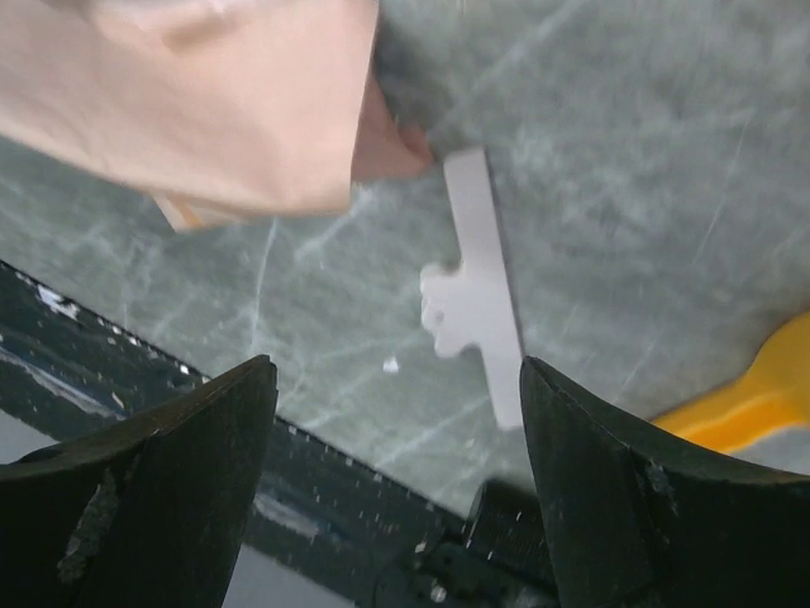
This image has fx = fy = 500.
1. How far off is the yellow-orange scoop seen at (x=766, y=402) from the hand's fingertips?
approximately 187 mm
